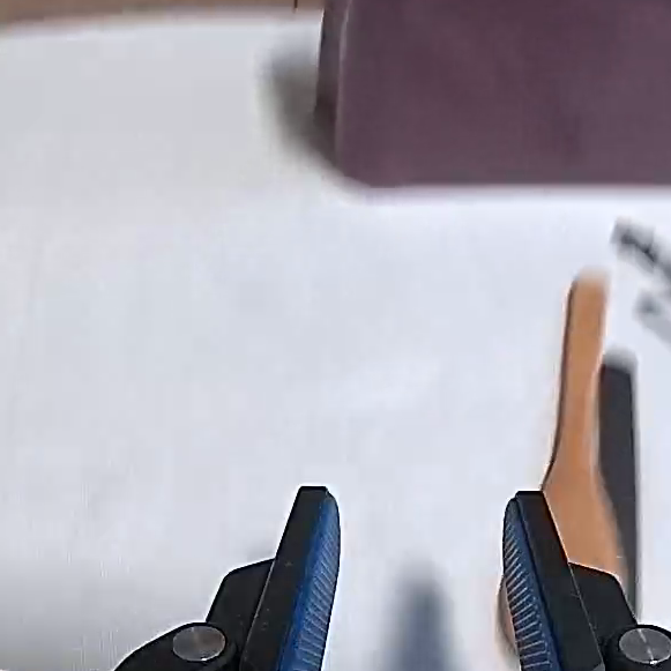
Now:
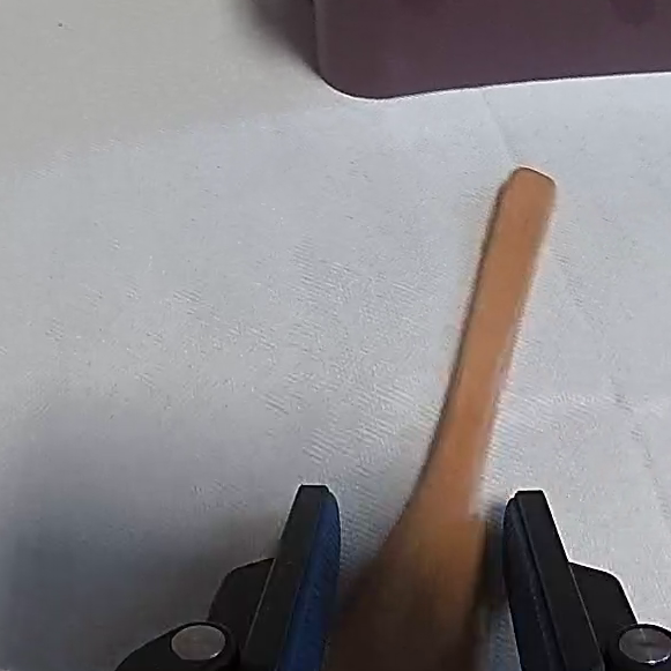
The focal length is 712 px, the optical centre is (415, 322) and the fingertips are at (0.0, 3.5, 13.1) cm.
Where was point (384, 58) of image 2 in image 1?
[384, 165]
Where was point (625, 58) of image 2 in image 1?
[562, 180]
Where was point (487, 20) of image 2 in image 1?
[460, 142]
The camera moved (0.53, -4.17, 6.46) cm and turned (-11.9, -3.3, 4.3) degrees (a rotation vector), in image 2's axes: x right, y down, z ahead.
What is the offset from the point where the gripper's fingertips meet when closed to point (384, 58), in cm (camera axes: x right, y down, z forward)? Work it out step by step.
Match in image 1: (384, 165)
Lens distortion: too large to triangulate
Estimated depth ≈ 18.0 cm
Right of the camera ≈ -0.9 cm
Down from the camera ≈ -7.0 cm
Offset = (right, down, depth) - fingertips = (-0.9, -7.0, 18.0) - (0.0, 3.5, 13.1) = (-0.9, -10.5, 4.9) cm
Between the fingers? no
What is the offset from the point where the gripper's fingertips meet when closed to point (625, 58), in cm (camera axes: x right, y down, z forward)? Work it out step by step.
Match in image 1: (562, 180)
Lens distortion: too large to triangulate
Estimated depth ≈ 20.2 cm
Right of the camera ≈ 6.5 cm
Down from the camera ≈ -8.2 cm
Offset = (right, down, depth) - fingertips = (6.5, -8.2, 20.2) - (0.0, 3.5, 13.1) = (6.5, -11.7, 7.1) cm
Between the fingers? no
